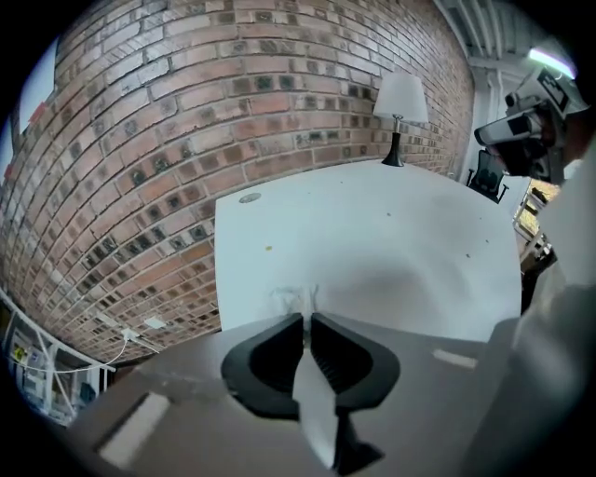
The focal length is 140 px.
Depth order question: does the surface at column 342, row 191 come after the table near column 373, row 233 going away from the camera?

yes

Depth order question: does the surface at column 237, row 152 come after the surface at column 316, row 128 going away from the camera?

no

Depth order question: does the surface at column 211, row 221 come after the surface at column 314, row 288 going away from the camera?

yes

